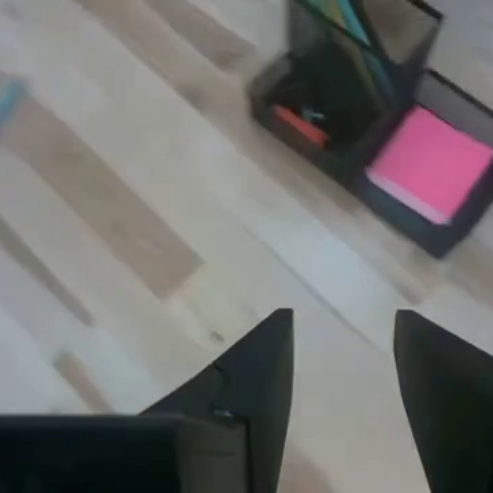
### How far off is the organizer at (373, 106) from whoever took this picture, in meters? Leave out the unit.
0.349

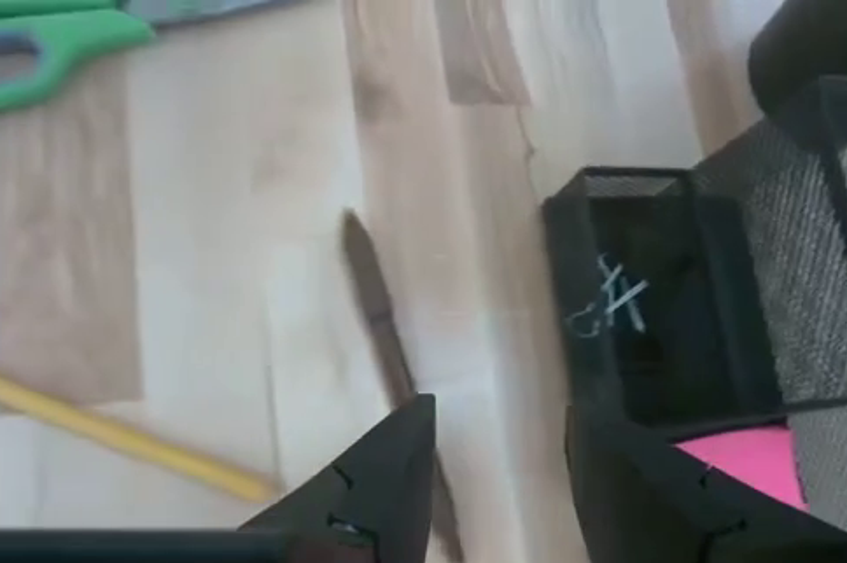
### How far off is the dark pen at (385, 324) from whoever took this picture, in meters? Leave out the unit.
0.227

